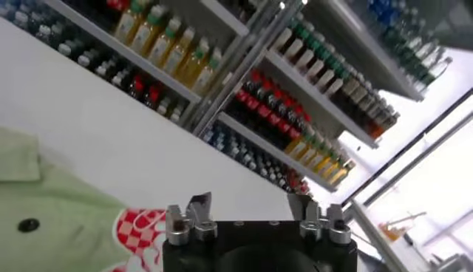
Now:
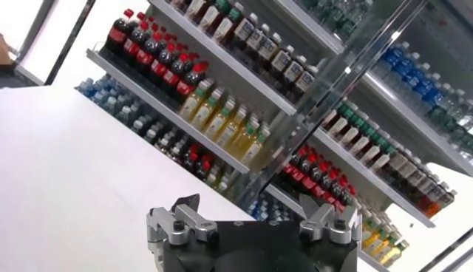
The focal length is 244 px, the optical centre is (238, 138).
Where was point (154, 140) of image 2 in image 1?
[88, 67]
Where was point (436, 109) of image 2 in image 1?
[390, 31]
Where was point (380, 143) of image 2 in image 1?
[335, 67]
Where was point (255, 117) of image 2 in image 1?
[205, 39]
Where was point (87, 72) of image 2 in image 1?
out of view
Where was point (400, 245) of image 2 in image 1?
[347, 165]
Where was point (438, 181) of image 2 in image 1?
[385, 105]
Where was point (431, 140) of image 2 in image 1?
[382, 64]
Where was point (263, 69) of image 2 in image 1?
out of view
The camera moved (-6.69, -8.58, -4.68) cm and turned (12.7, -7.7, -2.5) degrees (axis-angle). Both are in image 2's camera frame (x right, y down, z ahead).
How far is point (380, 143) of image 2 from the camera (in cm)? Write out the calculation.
In image 1: (335, 67)
Lens distortion: small
With the camera's turn undone = (335, 67) rotated by (-12.7, 7.7, 2.5) degrees = (373, 125)
Disparity in y = 125 − 143 = -18 px
Pixels from centre = 125 − 138 = -13 px
Depth = (focal length × move down − pixels from centre × move ahead) ÷ disparity = (244 × (-8.58) − (-13) × (-4.68)) ÷ (-18) = (-2093.52 − 60.84) ÷ (-18) = -2154.36 ÷ (-18) = 119.7 cm
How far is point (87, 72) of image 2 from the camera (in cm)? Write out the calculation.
In image 1: out of view, so can't triangulate
Depth ≈ 155.1 cm
